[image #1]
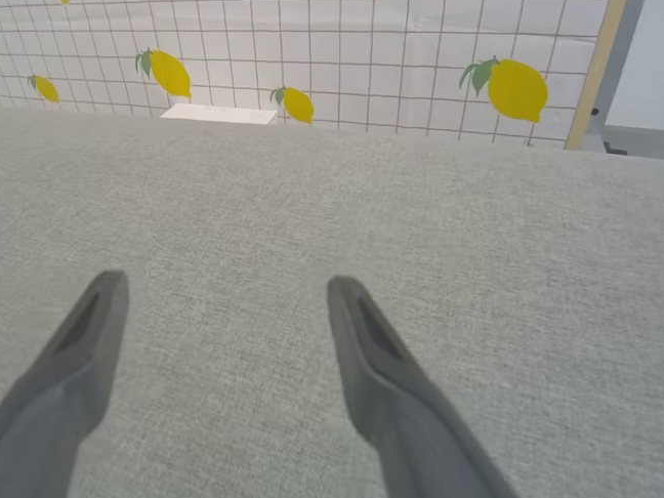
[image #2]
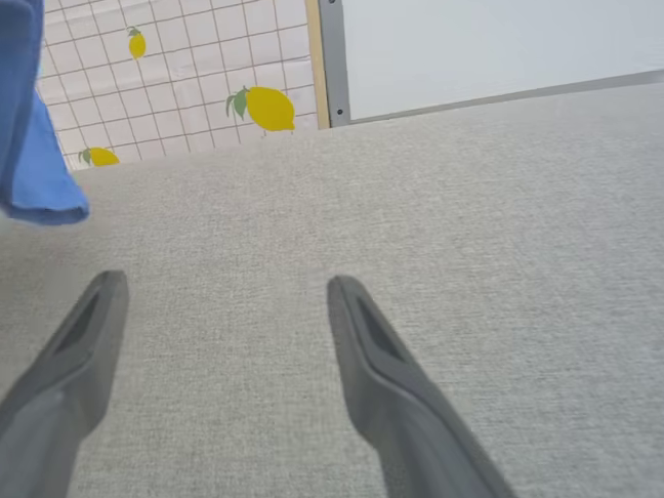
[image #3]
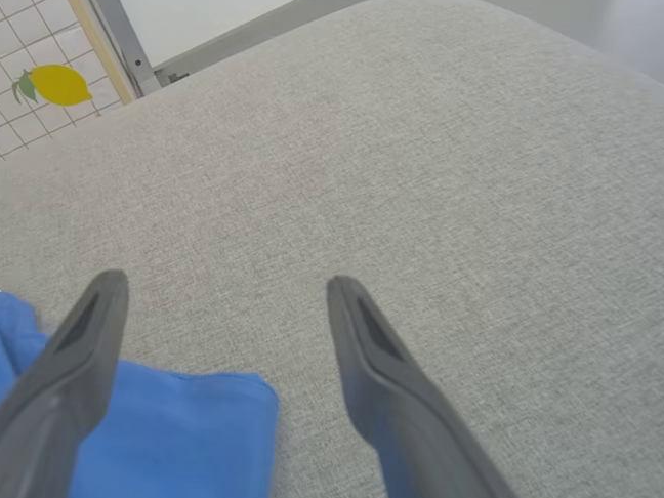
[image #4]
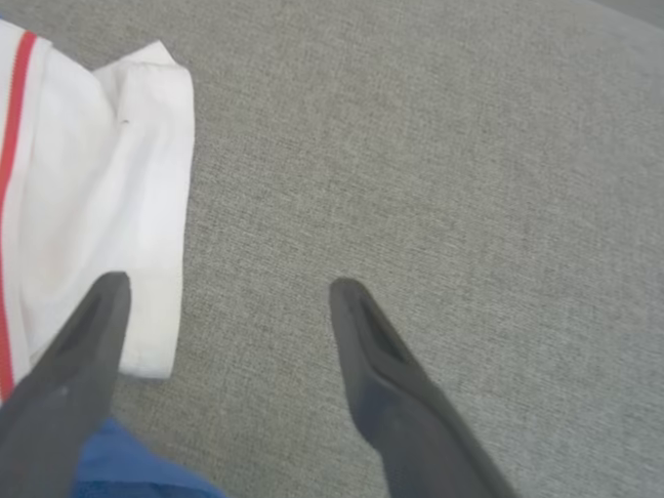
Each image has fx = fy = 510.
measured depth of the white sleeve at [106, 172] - 15.5 cm
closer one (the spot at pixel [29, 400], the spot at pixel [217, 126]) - the spot at pixel [29, 400]
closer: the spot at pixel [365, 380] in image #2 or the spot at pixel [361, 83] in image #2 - the spot at pixel [365, 380] in image #2
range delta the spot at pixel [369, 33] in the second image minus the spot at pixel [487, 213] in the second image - 74.3 cm
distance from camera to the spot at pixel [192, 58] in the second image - 84.0 cm
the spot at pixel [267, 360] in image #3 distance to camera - 22.0 cm
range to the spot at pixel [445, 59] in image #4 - 24.3 cm
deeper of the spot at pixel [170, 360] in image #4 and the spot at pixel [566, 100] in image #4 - the spot at pixel [566, 100] in image #4
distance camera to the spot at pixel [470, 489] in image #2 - 6.8 cm
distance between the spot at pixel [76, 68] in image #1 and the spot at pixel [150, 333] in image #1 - 99.3 cm
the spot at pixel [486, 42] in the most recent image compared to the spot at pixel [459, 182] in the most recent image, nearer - the spot at pixel [459, 182] in the most recent image
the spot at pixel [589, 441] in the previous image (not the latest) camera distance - 19.7 cm
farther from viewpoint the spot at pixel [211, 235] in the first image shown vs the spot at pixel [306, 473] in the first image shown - the spot at pixel [211, 235] in the first image shown
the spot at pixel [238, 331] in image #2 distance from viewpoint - 22.9 cm
